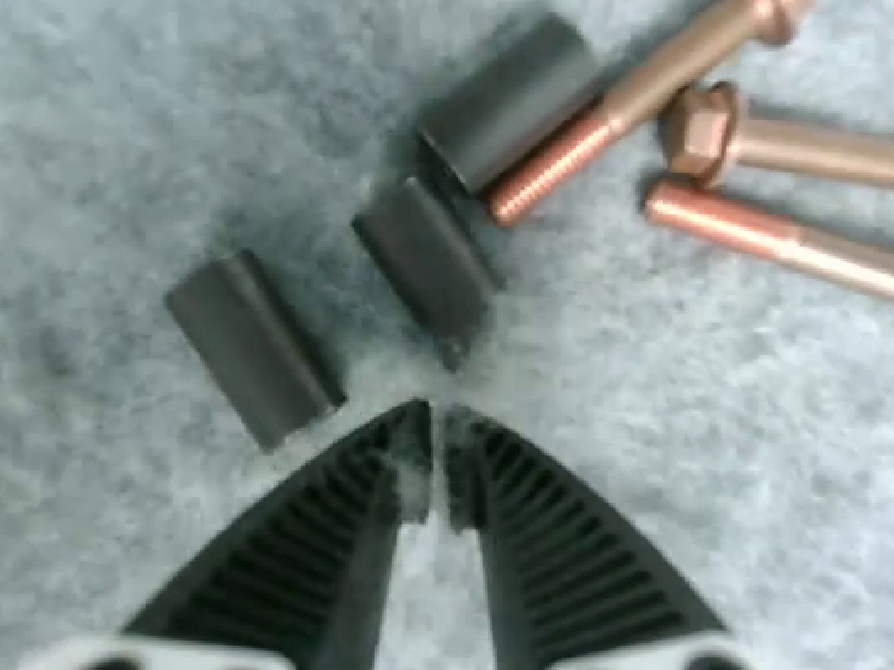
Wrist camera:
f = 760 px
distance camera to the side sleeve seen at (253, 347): 13.5 cm.
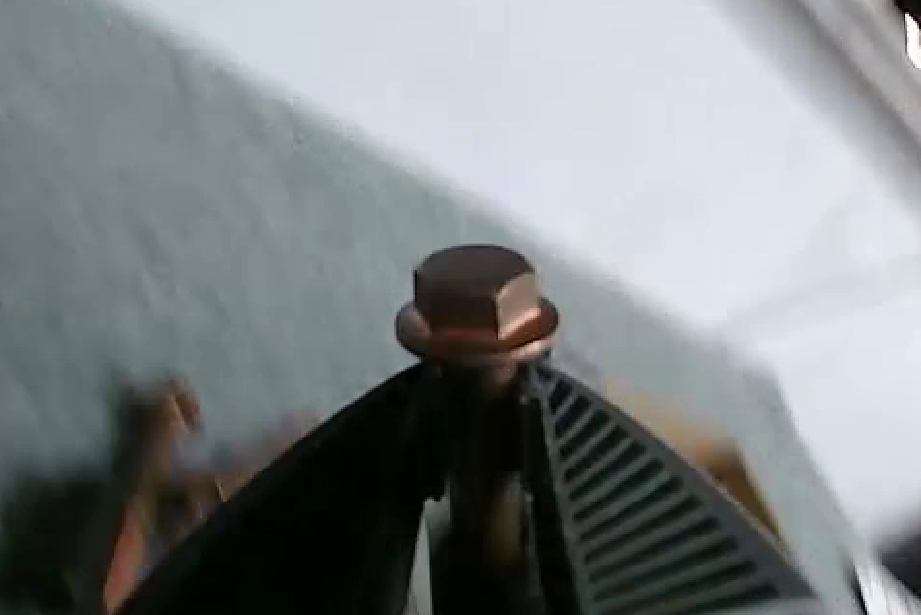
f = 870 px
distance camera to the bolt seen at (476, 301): 11.8 cm.
